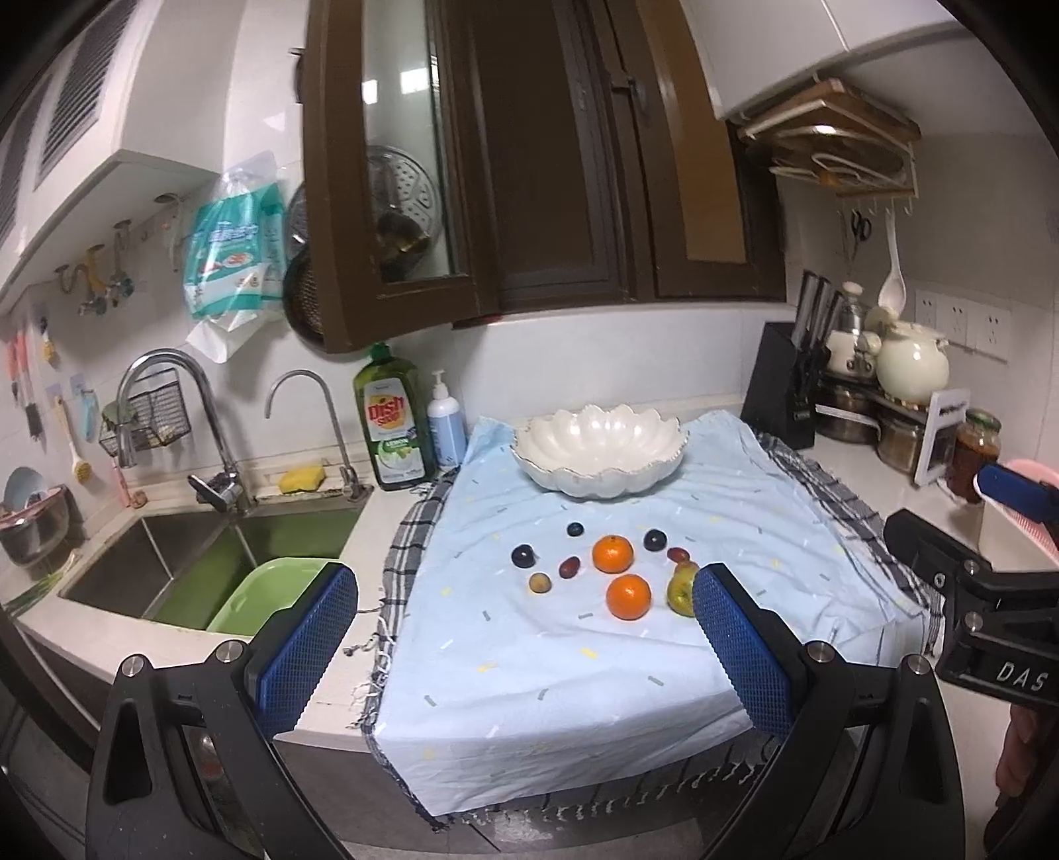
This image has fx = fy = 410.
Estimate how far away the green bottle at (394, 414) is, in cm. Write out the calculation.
Real span ≈ 10.9 cm
Opposite edges: (361, 421), (424, 408)
Span in pixels = √((424 − 361)² + (421 − 408)²) = 64 px
Depth = focal length × real span ÷ span in pixels = 410 × 10.9 ÷ 64 = 69.8 cm
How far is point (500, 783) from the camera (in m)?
0.28
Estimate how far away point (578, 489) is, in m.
0.55
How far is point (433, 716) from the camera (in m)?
0.28
